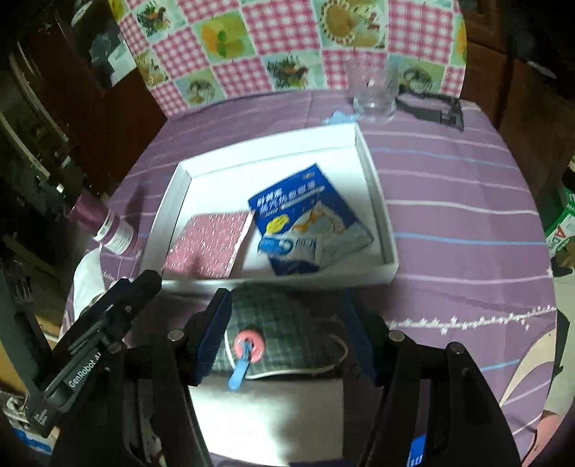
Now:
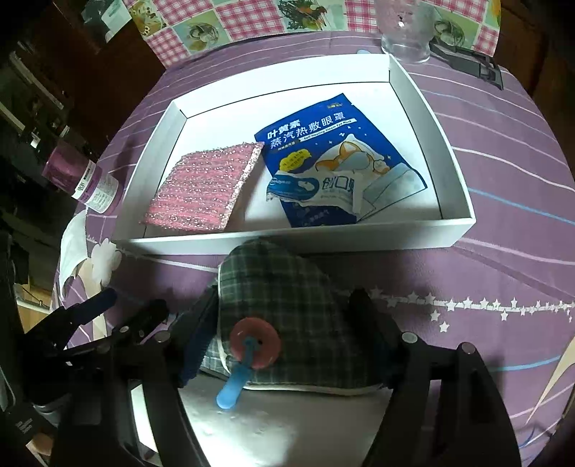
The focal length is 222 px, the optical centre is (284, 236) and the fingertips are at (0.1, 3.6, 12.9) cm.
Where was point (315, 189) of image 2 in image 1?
[290, 248]
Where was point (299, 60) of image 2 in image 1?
[283, 134]
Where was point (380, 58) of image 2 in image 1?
[347, 128]
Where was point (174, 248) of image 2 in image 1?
[191, 289]
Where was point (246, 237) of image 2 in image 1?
[244, 282]
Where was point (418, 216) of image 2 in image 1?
[364, 262]
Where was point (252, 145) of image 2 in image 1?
[246, 213]
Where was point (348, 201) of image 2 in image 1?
[312, 256]
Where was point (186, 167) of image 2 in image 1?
[197, 227]
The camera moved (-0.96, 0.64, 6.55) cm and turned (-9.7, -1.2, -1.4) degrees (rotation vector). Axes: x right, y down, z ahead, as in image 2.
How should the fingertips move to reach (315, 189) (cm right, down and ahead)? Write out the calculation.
Match in image 1: (290, 248)
Lens distortion: small
Corrected for the turn = (290, 248) rotated by (9.7, 1.2, 1.4) degrees = (295, 210)
Parallax in y = 210 - 189 = 21 px
Pixels from centre = 210 - 236 = -26 px
Depth = (focal length * move down - pixels from centre * move ahead) / parallax = (222 * 0.64 - (-26) * 6.55) / 21 = (142.08 - (-170.3)) / 21 = 312.38 / 21 = 14.9 cm
Right of the camera = (x - centre x) * depth / focal length = (315 - 284) * 14.9 / 222 = 2.1 cm
Down from the camera = (y - centre y) * depth / focal length = (189 - 236) * 14.9 / 222 = -3.2 cm
From the fingertips = (right, down, depth) - fingertips = (2.1, -3.2, 14.9) - (0.1, 3.6, 12.9) = (2.0, -6.8, 2.0) cm
Is that point where the fingertips would close? no
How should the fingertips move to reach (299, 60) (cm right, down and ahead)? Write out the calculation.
Match in image 1: (283, 134)
Lens distortion: too large to triangulate
Estimated depth: about 17.6 cm
Right of the camera: about 1.5 cm
Down from the camera: about -18.3 cm
From the fingertips = (right, down, depth) - fingertips = (1.5, -18.3, 17.6) - (0.1, 3.6, 12.9) = (1.4, -21.9, 4.7) cm
Is that point where the fingertips would close? no
